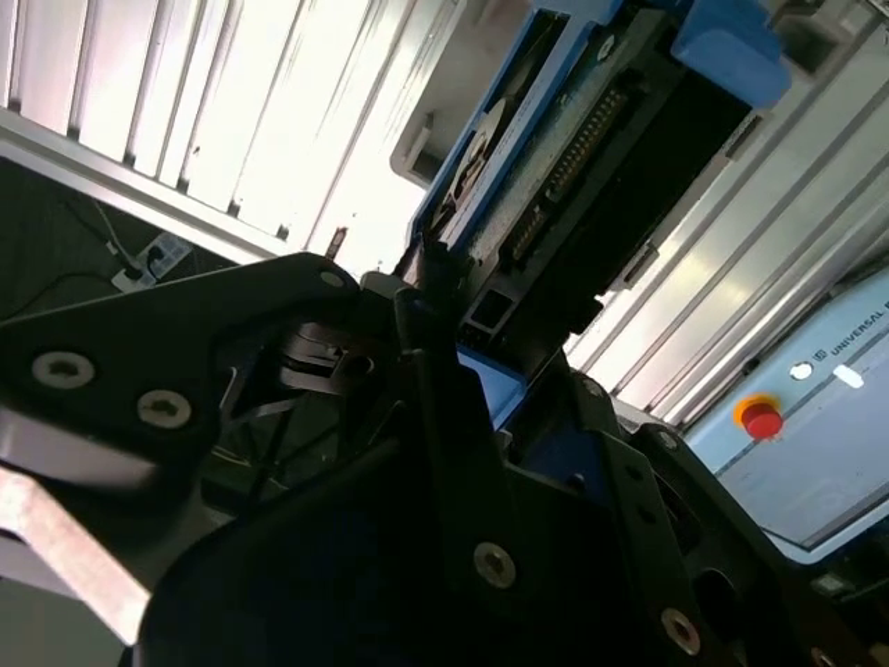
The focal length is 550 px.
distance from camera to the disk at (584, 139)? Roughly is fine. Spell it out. Four inches.
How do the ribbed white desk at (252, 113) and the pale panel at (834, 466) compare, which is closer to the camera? The ribbed white desk.
